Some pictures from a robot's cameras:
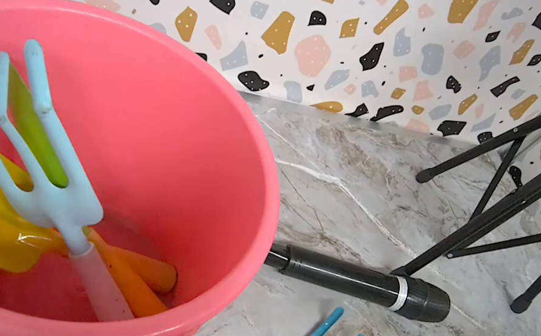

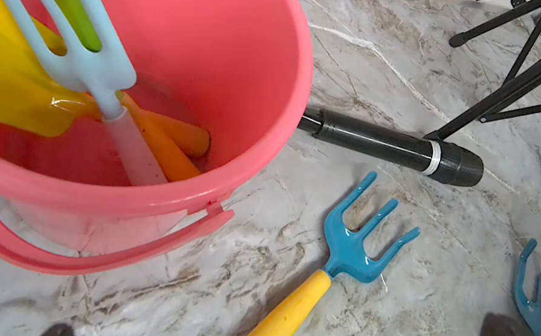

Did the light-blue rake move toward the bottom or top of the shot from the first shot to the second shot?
top
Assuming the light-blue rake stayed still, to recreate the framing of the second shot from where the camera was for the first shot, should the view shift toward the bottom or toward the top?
toward the bottom
